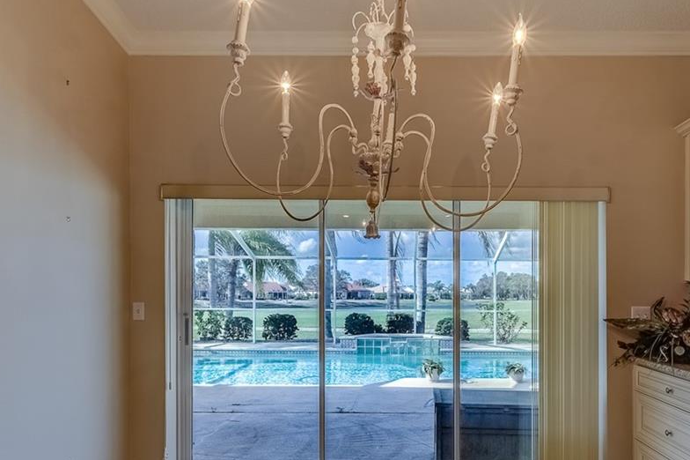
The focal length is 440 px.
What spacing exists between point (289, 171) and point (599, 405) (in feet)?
8.15

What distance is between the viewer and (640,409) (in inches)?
126

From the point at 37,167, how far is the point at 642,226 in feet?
11.7

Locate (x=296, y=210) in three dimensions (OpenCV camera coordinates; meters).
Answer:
(-0.40, -0.12, 3.07)

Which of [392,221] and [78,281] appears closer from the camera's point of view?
[78,281]

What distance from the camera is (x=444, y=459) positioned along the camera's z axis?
316cm

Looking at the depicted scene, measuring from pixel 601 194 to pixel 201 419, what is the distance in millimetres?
3084

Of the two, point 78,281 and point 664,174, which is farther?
point 664,174

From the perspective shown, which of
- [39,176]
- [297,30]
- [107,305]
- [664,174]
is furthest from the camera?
[664,174]

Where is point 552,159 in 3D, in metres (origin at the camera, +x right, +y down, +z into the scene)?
(1.16, -0.39, 3.35)

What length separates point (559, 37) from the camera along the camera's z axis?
3.41m

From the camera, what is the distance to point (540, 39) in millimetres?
3390

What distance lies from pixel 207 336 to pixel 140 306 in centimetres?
59

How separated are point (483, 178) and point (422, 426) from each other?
1.80 m

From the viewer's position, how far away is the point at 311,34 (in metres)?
3.00

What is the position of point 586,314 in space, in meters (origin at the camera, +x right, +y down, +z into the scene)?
(1.41, 0.59, 3.36)

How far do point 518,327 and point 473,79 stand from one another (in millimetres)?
1657

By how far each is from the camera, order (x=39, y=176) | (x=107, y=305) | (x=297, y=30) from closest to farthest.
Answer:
(x=39, y=176)
(x=107, y=305)
(x=297, y=30)

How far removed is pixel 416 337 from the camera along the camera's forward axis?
337 centimetres

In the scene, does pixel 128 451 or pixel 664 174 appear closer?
pixel 128 451

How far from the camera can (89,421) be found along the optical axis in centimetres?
203

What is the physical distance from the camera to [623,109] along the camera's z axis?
11.5 feet

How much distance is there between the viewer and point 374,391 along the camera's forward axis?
344cm
